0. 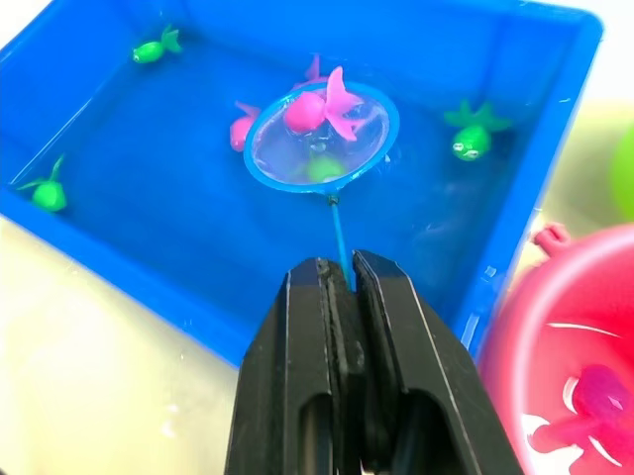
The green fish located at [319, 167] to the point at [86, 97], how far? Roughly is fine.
Close to 8 inches.
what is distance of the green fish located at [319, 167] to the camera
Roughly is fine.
That's 7 inches.
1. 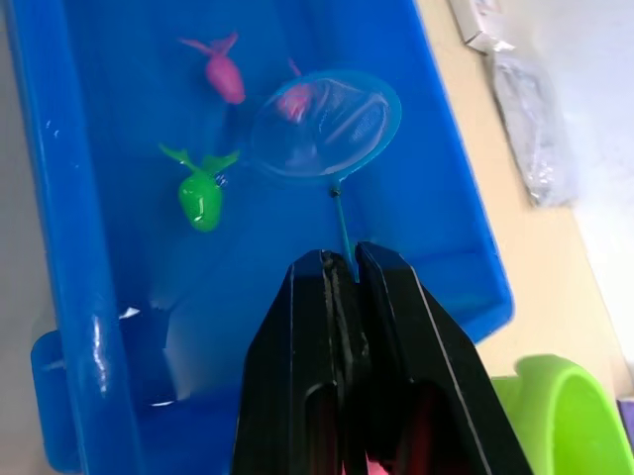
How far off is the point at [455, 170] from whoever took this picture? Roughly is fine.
It's 8 inches away.
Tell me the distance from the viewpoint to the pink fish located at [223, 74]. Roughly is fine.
Maybe 7 inches.
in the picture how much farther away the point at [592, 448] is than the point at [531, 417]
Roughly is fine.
Looks like 2 inches.
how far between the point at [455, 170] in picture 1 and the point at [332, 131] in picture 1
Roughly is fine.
Looks like 3 inches.
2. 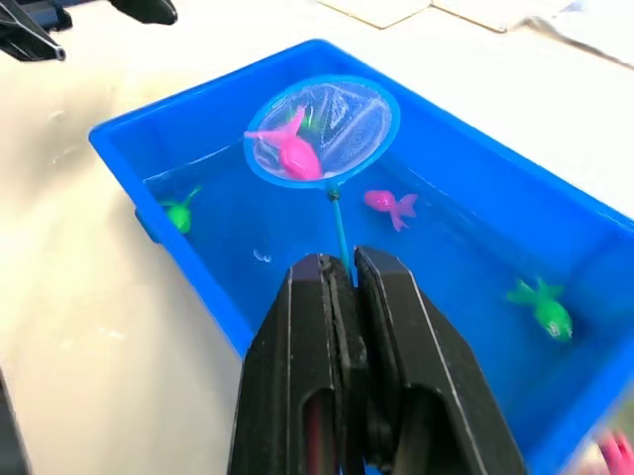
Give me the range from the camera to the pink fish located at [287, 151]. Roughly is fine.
That's 7 inches.
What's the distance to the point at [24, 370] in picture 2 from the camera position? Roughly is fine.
It's roughly 9 inches from the lens.
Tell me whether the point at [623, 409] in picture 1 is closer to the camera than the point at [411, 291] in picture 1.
no
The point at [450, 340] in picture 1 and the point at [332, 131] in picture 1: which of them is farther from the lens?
The point at [332, 131] in picture 1 lies farther out.
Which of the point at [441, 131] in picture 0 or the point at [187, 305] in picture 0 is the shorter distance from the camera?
The closer one is the point at [187, 305] in picture 0.
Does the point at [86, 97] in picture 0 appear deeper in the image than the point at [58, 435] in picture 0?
yes
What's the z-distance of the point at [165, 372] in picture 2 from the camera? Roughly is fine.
Estimated at 9 inches.
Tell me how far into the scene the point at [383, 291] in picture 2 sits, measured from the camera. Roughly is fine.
Maybe 3 inches.
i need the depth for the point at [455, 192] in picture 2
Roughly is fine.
It's 11 inches away.
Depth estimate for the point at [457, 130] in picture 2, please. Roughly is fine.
I'd say 10 inches.
